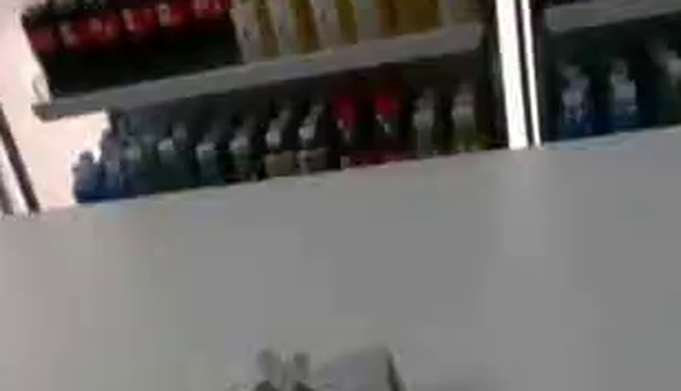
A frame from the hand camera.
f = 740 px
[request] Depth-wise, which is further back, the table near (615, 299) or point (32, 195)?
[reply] point (32, 195)
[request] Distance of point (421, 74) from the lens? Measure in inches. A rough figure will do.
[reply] 59 inches
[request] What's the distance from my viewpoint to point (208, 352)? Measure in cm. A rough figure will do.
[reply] 40 centimetres
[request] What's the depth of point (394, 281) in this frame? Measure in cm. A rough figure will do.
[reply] 43 centimetres
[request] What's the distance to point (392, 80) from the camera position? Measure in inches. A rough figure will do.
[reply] 60 inches
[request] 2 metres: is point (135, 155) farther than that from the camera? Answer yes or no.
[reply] no
